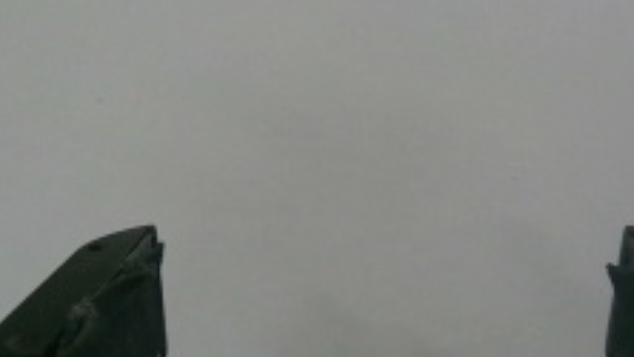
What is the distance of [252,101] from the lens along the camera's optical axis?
17.5cm

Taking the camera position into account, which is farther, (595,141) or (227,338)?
(595,141)

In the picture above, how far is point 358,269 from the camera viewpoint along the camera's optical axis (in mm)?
143

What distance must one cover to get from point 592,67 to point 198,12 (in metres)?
0.120

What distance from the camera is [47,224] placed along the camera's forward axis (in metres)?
0.151

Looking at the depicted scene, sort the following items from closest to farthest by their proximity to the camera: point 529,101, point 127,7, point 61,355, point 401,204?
point 61,355
point 401,204
point 529,101
point 127,7

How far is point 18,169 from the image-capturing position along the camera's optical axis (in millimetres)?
161

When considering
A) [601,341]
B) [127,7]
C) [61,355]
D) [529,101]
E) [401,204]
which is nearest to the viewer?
[61,355]

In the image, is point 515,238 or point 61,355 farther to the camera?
point 515,238

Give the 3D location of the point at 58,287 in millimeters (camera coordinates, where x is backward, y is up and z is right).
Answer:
(-76, -13, -32)

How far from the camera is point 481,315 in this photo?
0.444 feet

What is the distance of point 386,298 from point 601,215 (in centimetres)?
5.9

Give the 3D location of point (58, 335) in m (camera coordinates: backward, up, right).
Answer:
(-0.066, -0.017, -0.028)

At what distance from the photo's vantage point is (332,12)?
0.651 ft

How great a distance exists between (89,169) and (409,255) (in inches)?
3.30

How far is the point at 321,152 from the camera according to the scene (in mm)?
164

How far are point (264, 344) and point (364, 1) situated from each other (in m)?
0.118

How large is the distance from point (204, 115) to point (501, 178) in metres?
0.081

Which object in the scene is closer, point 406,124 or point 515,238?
point 515,238

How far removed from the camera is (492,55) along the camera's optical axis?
0.612 ft

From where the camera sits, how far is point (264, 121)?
0.170m

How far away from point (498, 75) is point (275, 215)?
8.0 cm

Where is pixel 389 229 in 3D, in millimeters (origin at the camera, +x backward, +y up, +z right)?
(-149, -13, 18)
